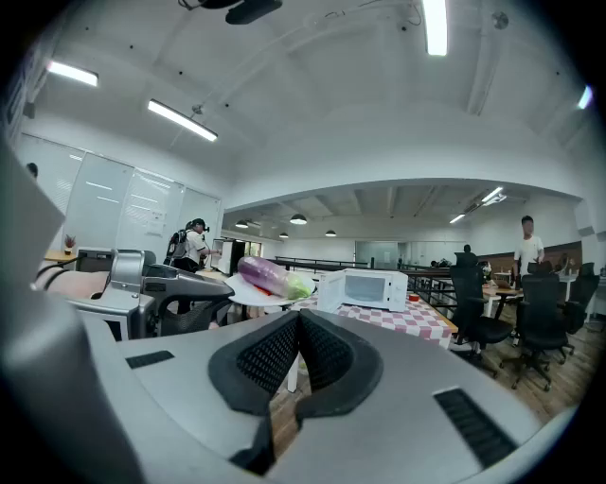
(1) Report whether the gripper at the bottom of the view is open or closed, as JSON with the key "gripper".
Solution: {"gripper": "closed"}
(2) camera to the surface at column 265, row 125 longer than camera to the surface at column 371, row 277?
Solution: yes
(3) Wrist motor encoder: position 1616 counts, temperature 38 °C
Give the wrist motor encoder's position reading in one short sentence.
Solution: The wrist motor encoder's position is 1616 counts.
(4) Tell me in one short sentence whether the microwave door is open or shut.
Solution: The microwave door is shut.
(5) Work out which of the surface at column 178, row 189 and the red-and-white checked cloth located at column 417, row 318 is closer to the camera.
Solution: the red-and-white checked cloth located at column 417, row 318
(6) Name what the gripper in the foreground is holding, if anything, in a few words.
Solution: Nothing at all
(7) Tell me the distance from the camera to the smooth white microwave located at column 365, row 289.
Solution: 0.92m
